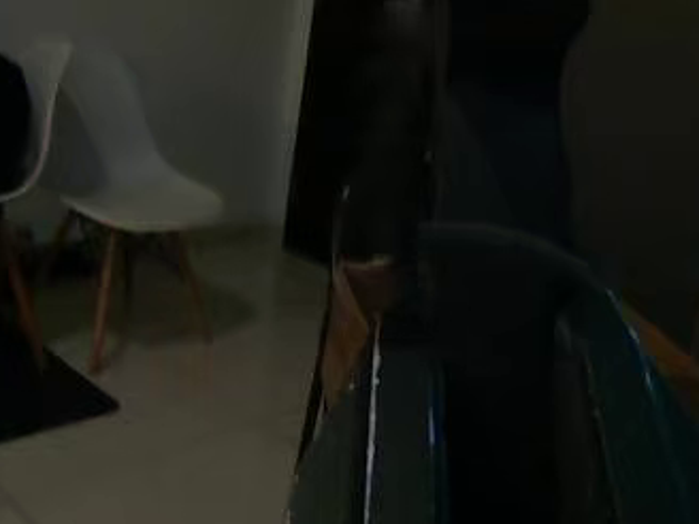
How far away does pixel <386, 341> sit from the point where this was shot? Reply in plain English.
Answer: The camera is separated from pixel <386, 341> by 8.9 cm.
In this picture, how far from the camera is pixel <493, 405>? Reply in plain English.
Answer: The range from the camera to pixel <493, 405> is 9.8 cm.
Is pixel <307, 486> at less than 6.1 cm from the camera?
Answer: no
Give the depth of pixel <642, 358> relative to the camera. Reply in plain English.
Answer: The camera is separated from pixel <642, 358> by 8.4 cm.
